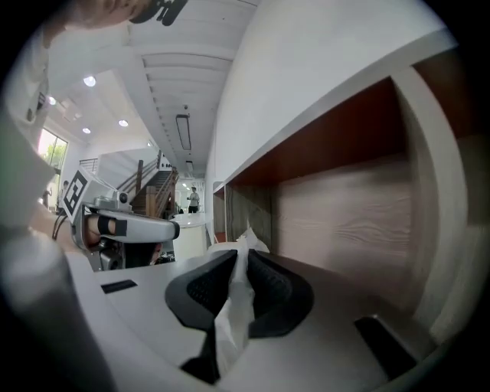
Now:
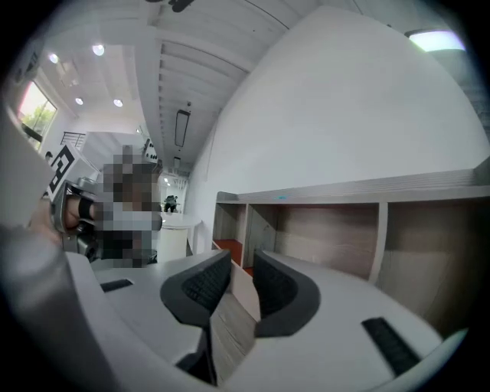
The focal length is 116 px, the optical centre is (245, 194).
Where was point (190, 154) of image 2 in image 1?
[201, 155]
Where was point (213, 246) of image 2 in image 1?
[214, 239]
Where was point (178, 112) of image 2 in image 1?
[177, 117]
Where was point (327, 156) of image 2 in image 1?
[311, 103]
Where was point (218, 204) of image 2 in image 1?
[215, 195]
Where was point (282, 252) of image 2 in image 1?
[280, 240]
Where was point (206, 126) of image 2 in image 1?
[208, 125]
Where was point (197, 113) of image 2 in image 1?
[196, 114]
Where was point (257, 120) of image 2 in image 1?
[243, 100]
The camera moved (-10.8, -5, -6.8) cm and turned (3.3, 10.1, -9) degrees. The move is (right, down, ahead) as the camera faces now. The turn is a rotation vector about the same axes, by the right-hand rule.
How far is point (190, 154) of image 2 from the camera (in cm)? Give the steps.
Same point in image 1: (201, 155)
Lens distortion: too large to triangulate
Depth by eye ≈ 369.7 cm
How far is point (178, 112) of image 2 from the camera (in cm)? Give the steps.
Same point in image 1: (177, 117)
Lens distortion: too large to triangulate
Depth by eye ≈ 144.2 cm
